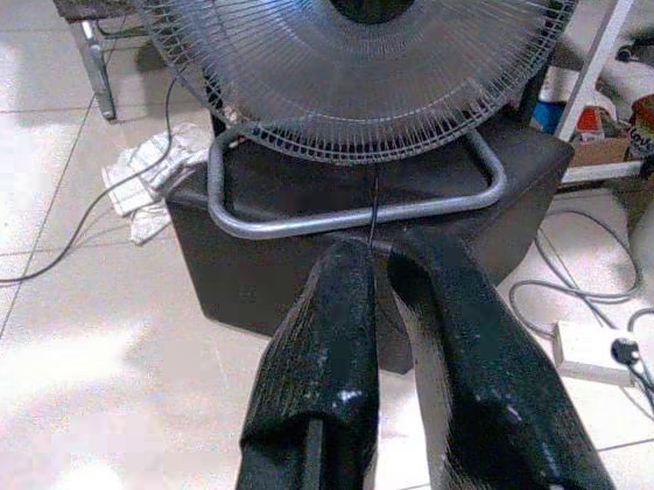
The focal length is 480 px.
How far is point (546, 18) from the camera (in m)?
0.501
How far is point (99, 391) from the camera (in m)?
0.779
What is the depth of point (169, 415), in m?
0.757
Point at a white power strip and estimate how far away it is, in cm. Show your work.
Position in the image: (581, 347)
Edges: (589, 379), (598, 326)
Size in pixels = sqrt((598 - 589)**2 + (379 - 326)**2) = 54 px
Physical size ~ 9.4 cm
Depth = focal length * physical size / size in pixels = 480 * 9.4 / 54 = 83.6 cm
